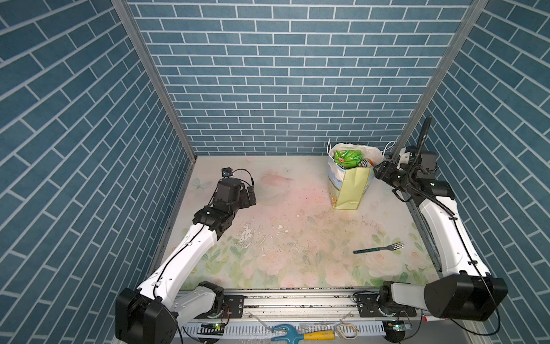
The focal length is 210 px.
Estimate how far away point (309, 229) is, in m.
0.952
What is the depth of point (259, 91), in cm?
97.6
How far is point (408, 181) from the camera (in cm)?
56.4
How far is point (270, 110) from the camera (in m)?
1.056
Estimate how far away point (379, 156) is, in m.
0.921
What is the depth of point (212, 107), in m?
1.043
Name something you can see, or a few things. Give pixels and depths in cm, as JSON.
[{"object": "teal handled fork", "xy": [396, 246], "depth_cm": 89.0}]
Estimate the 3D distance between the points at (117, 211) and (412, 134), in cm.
135.2
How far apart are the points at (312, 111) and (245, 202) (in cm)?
59.8
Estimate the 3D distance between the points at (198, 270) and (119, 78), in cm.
76.0
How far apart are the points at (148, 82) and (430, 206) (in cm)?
111.0
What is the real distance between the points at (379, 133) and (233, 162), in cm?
84.6
